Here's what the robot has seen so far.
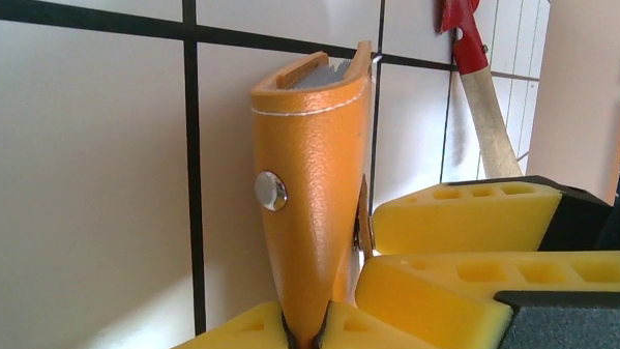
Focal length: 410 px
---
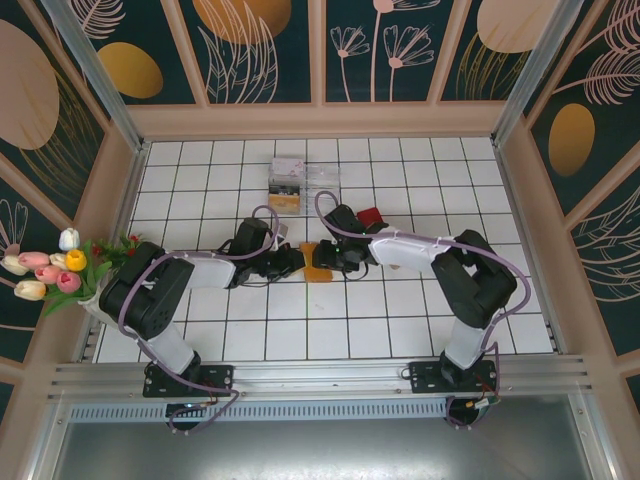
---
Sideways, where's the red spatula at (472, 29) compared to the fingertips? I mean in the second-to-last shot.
Right by 9.8 centimeters.
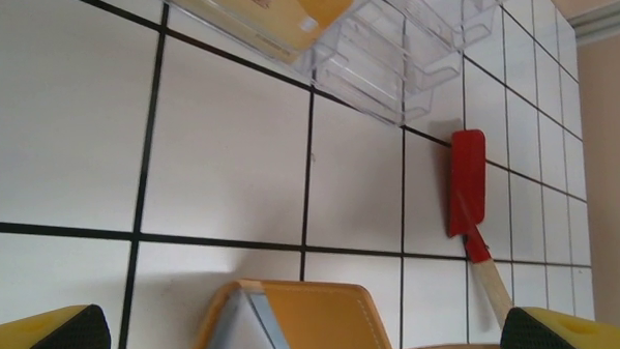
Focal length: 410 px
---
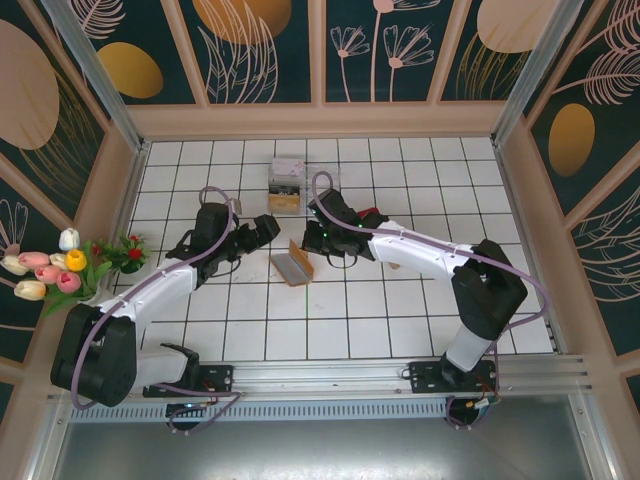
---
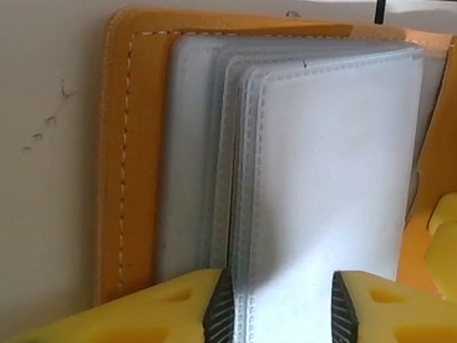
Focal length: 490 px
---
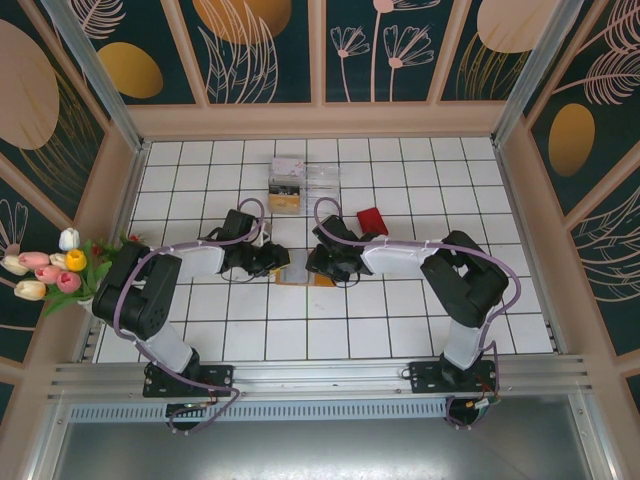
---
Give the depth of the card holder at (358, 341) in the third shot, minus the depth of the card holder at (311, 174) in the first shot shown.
10.8 centimeters.
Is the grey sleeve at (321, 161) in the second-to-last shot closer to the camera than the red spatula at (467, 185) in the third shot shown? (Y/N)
Y.
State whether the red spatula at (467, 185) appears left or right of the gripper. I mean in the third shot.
Right.
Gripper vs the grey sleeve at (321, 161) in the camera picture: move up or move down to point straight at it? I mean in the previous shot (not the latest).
Up.
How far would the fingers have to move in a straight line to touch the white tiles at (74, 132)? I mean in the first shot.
6.4 centimeters.
